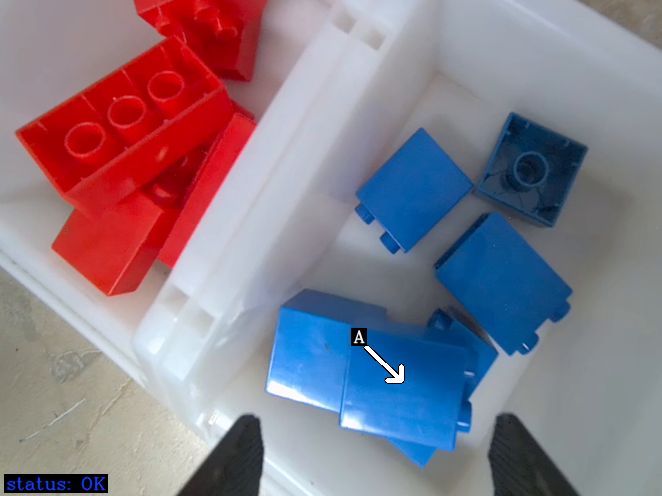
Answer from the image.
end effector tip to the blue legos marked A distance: 2 in
